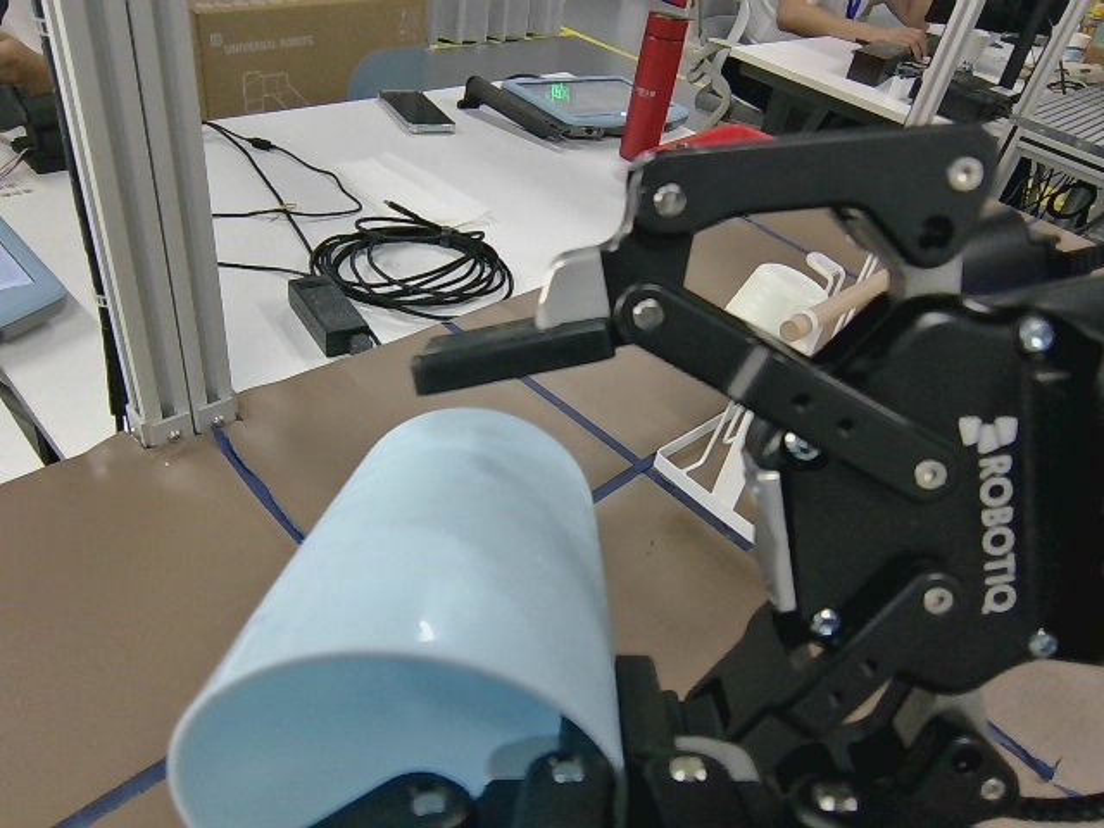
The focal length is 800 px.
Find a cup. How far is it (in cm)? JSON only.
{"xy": [432, 630], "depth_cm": 11.1}
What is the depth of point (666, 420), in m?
0.672
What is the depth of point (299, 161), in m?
1.117
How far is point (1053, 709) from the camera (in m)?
0.506
